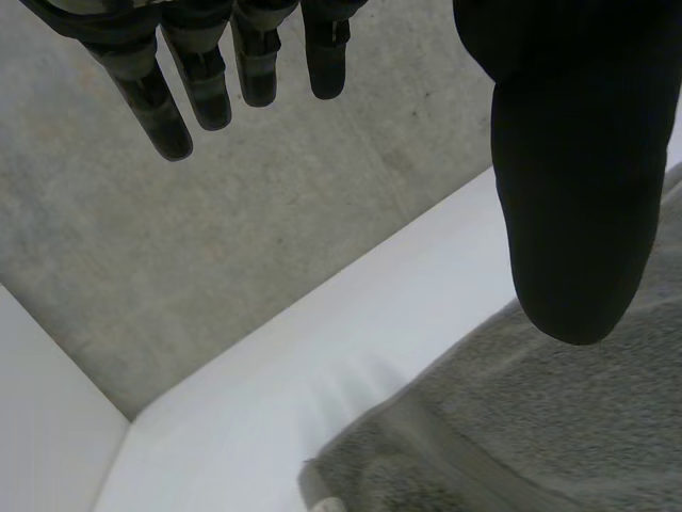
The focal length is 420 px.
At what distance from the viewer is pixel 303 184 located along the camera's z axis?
0.679 m

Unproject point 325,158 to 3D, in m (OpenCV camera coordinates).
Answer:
(-0.027, -0.165, 0.682)

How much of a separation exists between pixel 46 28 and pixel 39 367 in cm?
45.6

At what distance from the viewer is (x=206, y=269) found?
2.171 feet

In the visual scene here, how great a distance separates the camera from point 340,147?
68.5 centimetres

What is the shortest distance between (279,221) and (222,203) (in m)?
0.094

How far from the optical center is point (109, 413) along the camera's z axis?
0.619m

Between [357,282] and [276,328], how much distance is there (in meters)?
0.146

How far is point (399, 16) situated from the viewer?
26.61 inches

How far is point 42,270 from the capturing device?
1.984ft

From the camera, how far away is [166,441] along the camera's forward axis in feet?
1.703

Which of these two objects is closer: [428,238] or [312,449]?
[312,449]

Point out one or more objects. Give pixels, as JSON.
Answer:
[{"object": "cloth", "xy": [533, 428]}]

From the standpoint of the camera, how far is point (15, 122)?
56.8 cm

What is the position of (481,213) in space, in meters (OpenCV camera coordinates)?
(0.199, -0.065, 0.598)

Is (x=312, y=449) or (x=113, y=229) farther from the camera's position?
(x=113, y=229)

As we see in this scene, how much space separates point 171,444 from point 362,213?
1.442 feet
